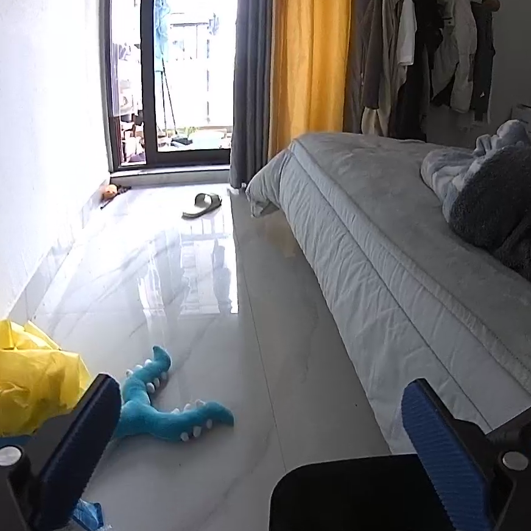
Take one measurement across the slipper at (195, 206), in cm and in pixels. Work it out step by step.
Actual span ≈ 20.3 cm
Opposite edges: (182, 213), (219, 195)
Apparent span = √((219 - 182)² + (213 - 195)²) = 41 px
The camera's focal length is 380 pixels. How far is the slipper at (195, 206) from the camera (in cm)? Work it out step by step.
Depth = focal length · actual span / apparent span = 380 · 20.3 / 41 = 188.1 cm
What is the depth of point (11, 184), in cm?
91.9
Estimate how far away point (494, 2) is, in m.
1.489
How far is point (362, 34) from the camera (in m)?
1.553
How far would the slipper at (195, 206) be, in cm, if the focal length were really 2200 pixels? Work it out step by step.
Depth = focal length · actual span / apparent span = 2200 · 20.3 / 41 = 1089.3 cm
